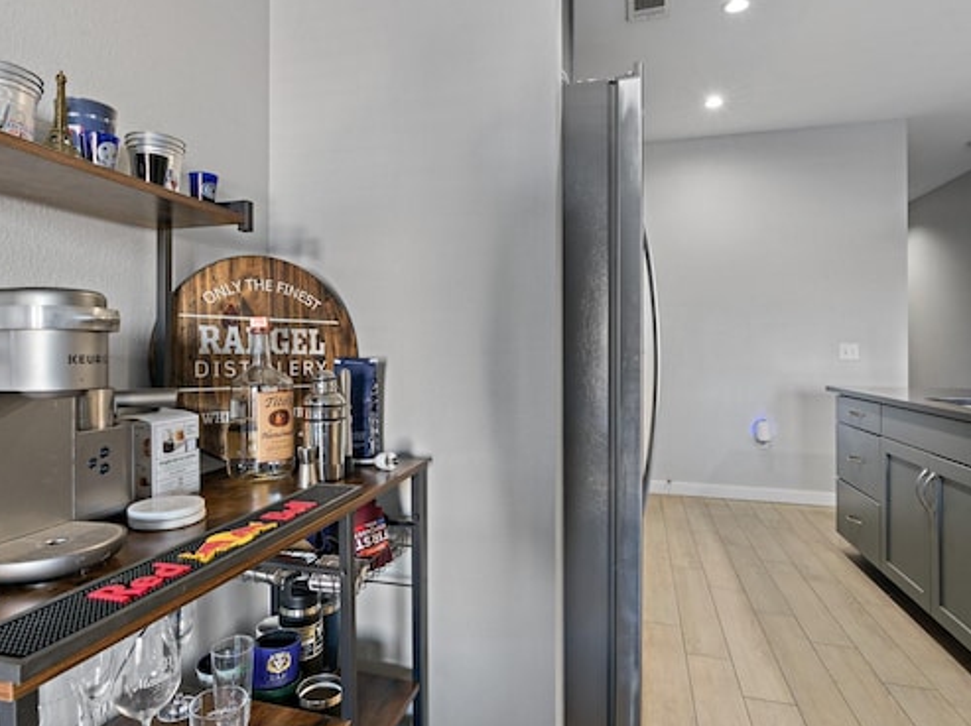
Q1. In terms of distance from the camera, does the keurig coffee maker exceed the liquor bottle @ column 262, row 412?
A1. No.

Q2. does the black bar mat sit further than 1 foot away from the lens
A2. Yes.

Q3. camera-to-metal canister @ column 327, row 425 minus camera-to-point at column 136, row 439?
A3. 0.7 feet.

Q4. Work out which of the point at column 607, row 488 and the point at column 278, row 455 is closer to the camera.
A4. The point at column 278, row 455.

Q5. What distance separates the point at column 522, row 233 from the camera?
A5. 4.8 feet.

